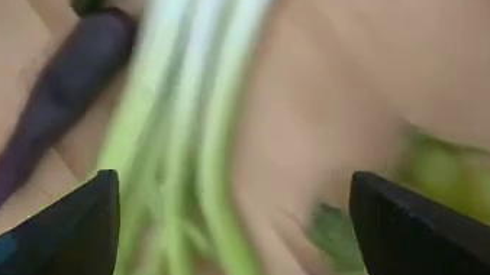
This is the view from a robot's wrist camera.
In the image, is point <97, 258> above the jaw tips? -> No.
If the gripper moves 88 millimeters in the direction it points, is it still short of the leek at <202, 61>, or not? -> Yes.
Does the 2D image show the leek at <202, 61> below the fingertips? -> No.
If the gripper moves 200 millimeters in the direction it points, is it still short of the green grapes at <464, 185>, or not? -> No.
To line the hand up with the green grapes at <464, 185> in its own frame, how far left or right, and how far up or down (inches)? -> Move 3.9 inches right and 1.7 inches down.
